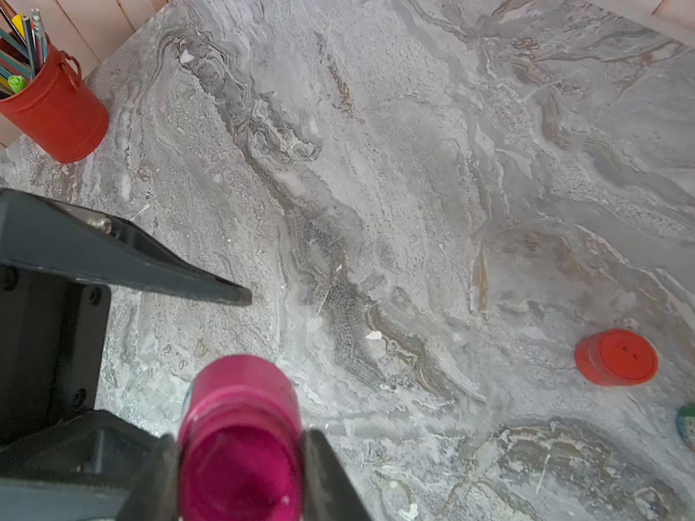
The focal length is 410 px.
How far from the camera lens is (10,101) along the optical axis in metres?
0.34

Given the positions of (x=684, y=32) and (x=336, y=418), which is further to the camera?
(x=684, y=32)

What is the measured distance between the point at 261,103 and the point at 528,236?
0.29m

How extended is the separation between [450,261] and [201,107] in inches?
12.41

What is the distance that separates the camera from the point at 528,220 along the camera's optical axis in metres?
0.40

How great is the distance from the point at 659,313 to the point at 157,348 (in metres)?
0.41

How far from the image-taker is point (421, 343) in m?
0.37

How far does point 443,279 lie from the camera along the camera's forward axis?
0.39 m

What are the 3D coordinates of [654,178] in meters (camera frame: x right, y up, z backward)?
(0.242, 0.066, -0.404)

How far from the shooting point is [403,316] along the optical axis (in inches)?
14.86

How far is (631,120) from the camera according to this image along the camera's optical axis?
421 millimetres

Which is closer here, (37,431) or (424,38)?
(37,431)

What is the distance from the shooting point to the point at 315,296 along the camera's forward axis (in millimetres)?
384

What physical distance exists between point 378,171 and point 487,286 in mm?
135

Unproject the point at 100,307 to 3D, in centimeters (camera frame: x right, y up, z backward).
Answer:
(-9.8, -1.8, -14.7)

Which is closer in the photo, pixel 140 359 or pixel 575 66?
pixel 140 359

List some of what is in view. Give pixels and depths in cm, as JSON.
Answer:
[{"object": "orange jar", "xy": [616, 357], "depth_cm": 33.1}]

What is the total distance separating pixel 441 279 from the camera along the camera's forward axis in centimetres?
38.5
